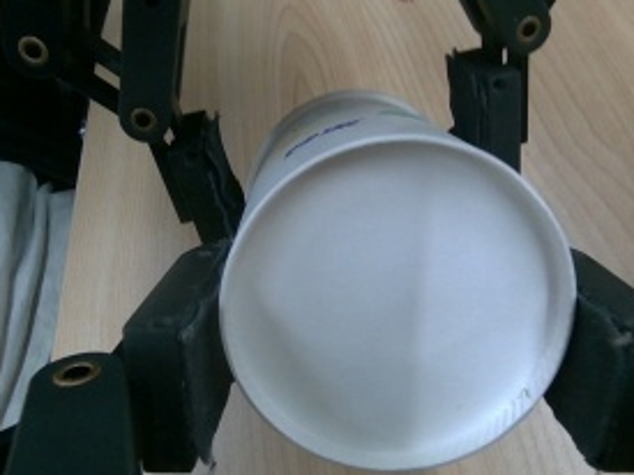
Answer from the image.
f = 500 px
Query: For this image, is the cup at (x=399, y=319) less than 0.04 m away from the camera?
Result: No
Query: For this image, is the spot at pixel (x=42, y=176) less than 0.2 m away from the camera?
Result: No
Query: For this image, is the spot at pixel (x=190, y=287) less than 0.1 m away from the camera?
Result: Yes
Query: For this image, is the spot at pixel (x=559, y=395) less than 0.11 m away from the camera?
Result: Yes
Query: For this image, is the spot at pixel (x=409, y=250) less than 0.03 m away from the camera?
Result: No
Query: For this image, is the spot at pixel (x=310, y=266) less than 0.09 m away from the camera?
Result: Yes
